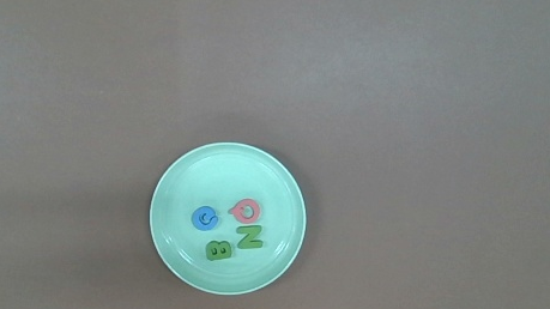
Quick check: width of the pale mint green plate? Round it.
20 centimeters
